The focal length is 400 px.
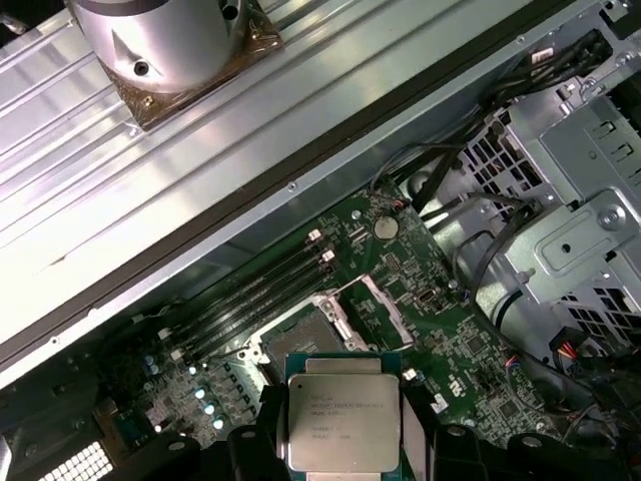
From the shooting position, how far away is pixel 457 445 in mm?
102

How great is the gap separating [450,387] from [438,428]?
9.42 inches

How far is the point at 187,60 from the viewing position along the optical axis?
0.341m

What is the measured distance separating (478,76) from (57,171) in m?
0.381

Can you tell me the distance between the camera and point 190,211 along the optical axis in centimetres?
37.2

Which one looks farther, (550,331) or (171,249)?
(550,331)

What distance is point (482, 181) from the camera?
342 millimetres

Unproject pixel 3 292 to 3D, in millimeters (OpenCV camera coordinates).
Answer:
(-300, 44, 370)

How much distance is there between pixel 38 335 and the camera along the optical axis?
0.622ft

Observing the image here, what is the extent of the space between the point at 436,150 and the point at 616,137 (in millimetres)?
136

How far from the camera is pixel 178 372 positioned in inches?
13.16

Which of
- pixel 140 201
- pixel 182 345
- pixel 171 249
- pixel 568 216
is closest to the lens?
pixel 171 249

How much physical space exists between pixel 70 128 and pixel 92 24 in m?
0.119

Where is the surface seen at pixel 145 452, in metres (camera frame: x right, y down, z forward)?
(-0.043, 0.051, 0.097)

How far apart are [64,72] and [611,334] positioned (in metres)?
0.536

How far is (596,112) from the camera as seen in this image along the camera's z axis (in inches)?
10.35

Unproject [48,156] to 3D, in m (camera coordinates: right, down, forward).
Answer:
(-0.265, -0.087, 0.382)

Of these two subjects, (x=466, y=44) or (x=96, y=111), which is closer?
(x=466, y=44)

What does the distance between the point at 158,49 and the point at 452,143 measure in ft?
0.843

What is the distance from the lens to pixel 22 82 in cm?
38.9

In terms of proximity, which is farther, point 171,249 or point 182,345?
point 182,345

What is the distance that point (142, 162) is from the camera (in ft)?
1.240

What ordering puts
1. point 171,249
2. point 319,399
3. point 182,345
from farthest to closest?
point 182,345
point 171,249
point 319,399
